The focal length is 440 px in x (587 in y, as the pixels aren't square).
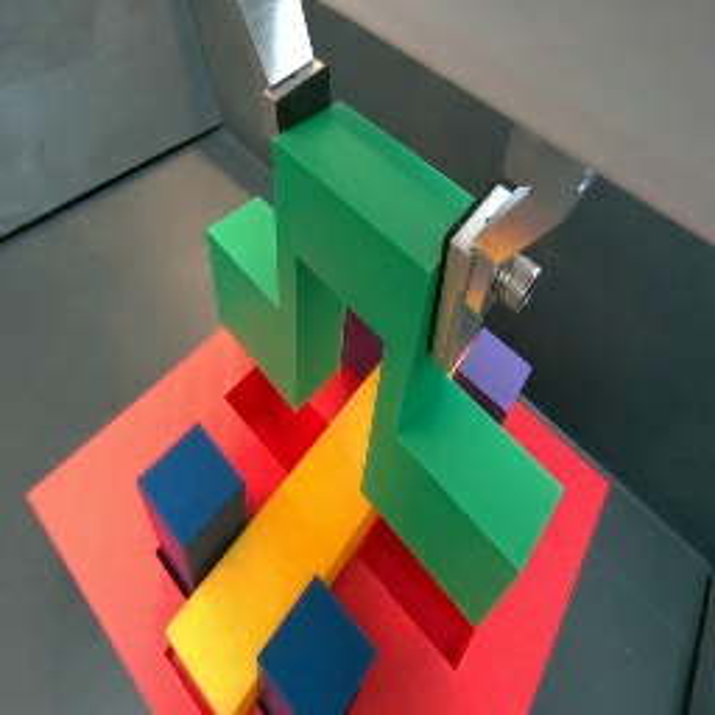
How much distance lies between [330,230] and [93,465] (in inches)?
6.92

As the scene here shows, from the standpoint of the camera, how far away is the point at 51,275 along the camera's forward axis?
0.35 meters

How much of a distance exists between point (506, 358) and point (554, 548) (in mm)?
85

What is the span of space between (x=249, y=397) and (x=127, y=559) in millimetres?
102

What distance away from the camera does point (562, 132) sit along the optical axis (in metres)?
0.07

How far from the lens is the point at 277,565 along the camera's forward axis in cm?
18.7

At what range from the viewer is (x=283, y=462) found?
292 millimetres

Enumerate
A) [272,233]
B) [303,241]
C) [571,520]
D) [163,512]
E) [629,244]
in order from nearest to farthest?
1. [303,241]
2. [163,512]
3. [272,233]
4. [571,520]
5. [629,244]

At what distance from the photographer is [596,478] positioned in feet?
0.86

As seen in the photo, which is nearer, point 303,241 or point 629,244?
point 303,241

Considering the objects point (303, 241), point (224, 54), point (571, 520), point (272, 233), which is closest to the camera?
point (303, 241)

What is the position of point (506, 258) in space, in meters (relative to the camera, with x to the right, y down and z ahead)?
(0.036, -0.017, 0.098)

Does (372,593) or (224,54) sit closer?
(372,593)

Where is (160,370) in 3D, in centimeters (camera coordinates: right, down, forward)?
(-14.0, 0.7, 32.1)

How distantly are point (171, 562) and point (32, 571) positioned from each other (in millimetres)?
105

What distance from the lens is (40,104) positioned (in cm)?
37.6

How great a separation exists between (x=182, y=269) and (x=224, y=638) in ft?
0.86

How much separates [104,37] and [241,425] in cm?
34.7

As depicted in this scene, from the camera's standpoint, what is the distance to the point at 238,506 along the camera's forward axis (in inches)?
7.14

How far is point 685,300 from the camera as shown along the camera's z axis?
272 mm

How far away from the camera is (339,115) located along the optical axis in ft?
0.46

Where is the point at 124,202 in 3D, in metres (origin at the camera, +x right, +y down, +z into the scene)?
(-0.210, -0.108, 0.402)

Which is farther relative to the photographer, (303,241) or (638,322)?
(638,322)
